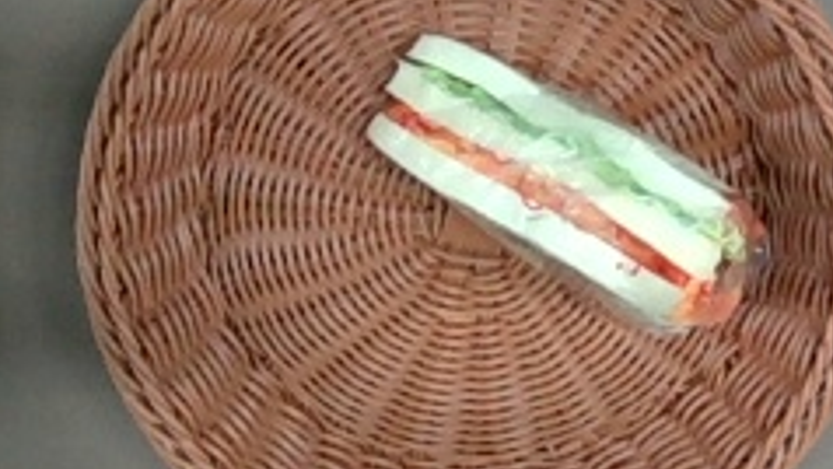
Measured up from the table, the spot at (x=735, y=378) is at 3 centimeters.
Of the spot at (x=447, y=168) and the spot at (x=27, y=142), the spot at (x=447, y=168) is higher.
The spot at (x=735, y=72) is 2 centimeters above the table.
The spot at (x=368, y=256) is 2 centimeters above the table.
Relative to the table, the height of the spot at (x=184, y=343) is 4 centimeters.
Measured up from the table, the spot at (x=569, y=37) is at 2 centimeters.
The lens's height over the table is 53 centimeters.
